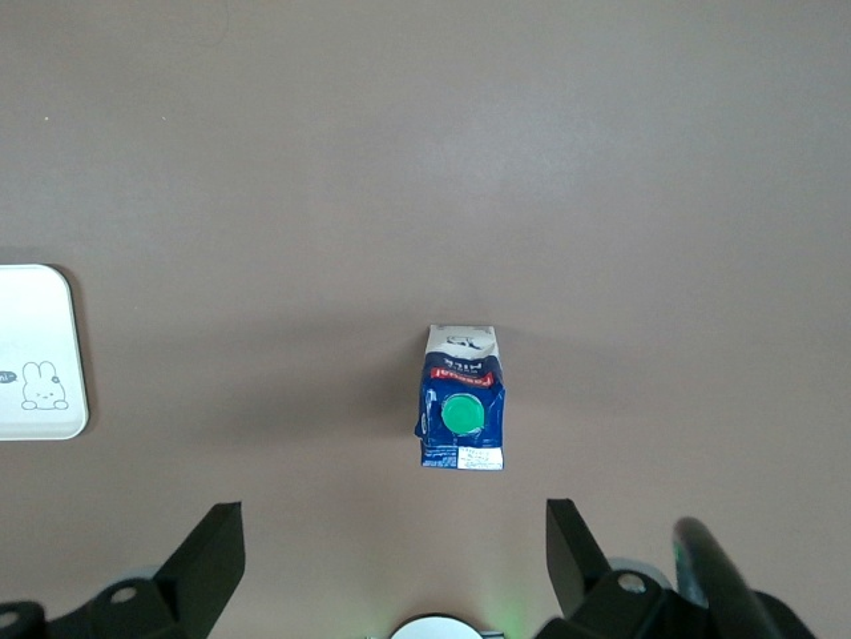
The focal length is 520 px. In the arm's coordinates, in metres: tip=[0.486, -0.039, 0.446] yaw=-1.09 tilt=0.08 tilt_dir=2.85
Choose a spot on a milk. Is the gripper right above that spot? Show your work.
Milk: at (462, 401)
Going straight down, the gripper lands at: (437, 305)
Error right in the picture: about 0.025 m
Error up in the picture: about -0.055 m
Picture right, in the arm's axes = (cos(yaw), sin(yaw)) = (cos(-1.09), sin(-1.09)) = (0.462, -0.887)
Picture up, in the arm's axes = (-sin(yaw), cos(yaw)) = (0.887, 0.462)
Move = error right * picture right + error up * picture up = 0.025 * (0.462, -0.887) + (-0.055) * (0.887, 0.462) = (-0.037, -0.048) m
New position = tip + move = (0.486, -0.039) + (-0.037, -0.048) = (0.449, -0.087) m
Length of the move = sqrt((-0.037)^2 + (-0.048)^2) = 0.061 m
Lined up (within 0.02 m)? 0.061 >= 0.02, so no
